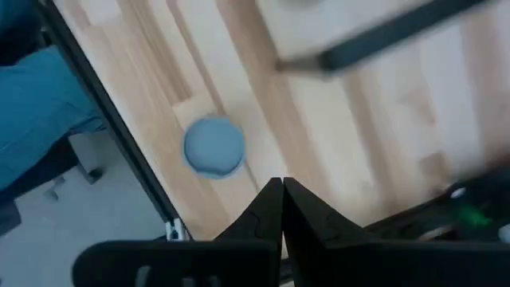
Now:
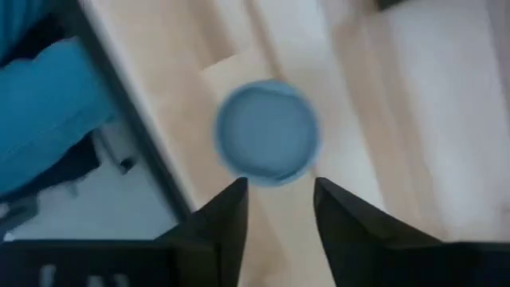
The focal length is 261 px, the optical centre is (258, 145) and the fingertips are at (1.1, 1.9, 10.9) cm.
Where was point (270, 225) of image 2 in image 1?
[221, 205]
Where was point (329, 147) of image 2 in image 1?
[254, 152]
